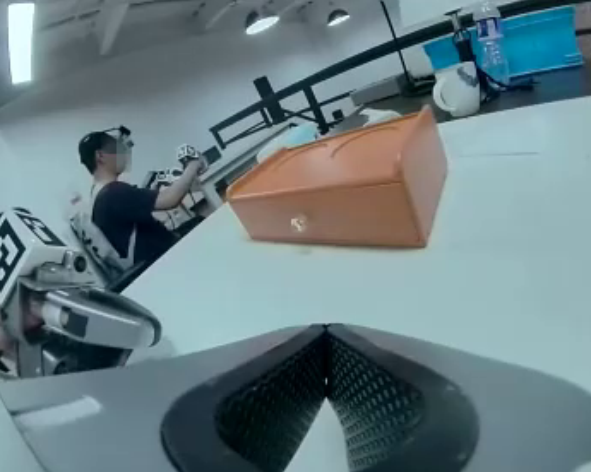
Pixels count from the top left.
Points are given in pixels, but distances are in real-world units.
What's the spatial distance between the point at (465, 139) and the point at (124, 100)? 4.41 meters.
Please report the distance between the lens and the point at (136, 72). 3.21 meters.
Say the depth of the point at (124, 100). 3.18 meters.
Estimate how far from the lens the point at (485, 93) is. 0.40 meters.
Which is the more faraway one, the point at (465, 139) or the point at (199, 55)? The point at (199, 55).
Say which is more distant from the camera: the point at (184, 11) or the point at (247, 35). The point at (247, 35).
